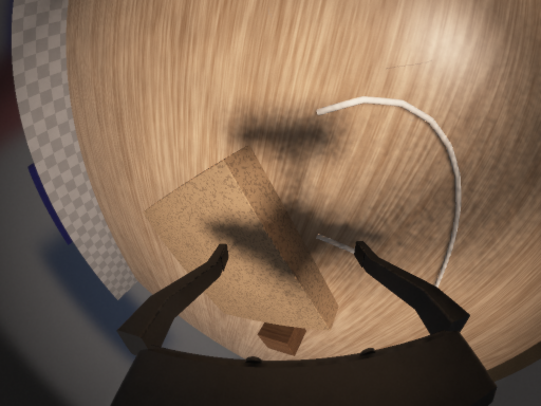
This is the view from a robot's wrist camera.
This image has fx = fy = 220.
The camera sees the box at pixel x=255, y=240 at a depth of 185 mm.
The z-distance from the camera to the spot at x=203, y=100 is 178 mm.
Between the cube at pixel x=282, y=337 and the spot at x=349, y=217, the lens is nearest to the spot at x=349, y=217.
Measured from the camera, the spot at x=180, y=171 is 247 mm away.
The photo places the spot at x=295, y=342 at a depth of 286 mm.
